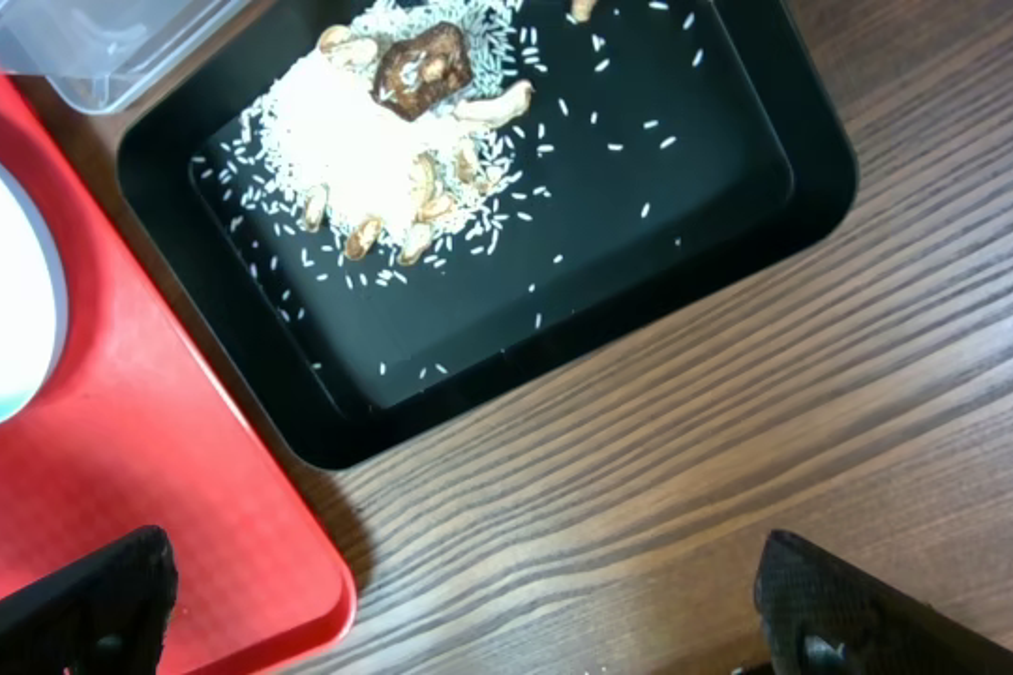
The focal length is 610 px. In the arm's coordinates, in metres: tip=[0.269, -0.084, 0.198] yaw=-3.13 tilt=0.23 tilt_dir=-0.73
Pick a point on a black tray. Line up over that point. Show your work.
Black tray: pixel (747, 188)
Going straight down, the gripper lands at: (542, 296)
Offset right in the picture: about 0.086 m
Offset up in the picture: about 0.051 m
Picture right, in the arm's axes = (cos(yaw), sin(yaw)) = (cos(-3.13), sin(-3.13)) = (-1.000, -0.012)
Picture up, in the arm's axes = (-sin(yaw), cos(yaw)) = (0.012, -1.000)
Move = offset right * picture right + offset up * picture up = 0.086 * (-1.000, -0.012) + 0.051 * (0.012, -1.000) = (-0.085, -0.052) m
Target = tip + move = (0.269, -0.084) + (-0.085, -0.052) = (0.184, -0.136) m
Length of the move = sqrt((-0.085)^2 + (-0.052)^2) = 0.100 m
Lined up before the move (within 0.02 m)? 0.100 >= 0.02, so no
